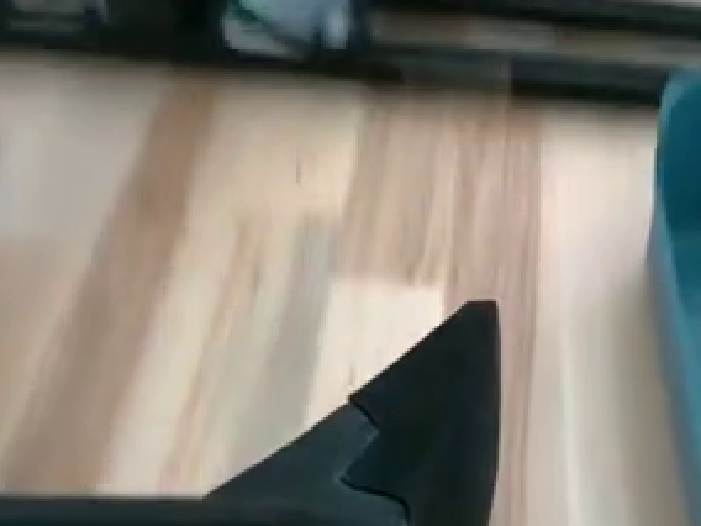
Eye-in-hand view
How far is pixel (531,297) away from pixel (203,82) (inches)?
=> Roughly 7.1 inches.
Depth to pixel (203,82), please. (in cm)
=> That's 37.6 centimetres.
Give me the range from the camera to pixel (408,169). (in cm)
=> It's roughly 34.1 centimetres from the lens.
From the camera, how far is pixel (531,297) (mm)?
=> Its depth is about 300 millimetres.
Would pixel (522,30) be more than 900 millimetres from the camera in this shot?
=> No.
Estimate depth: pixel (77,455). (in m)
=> I'd say 0.276 metres.
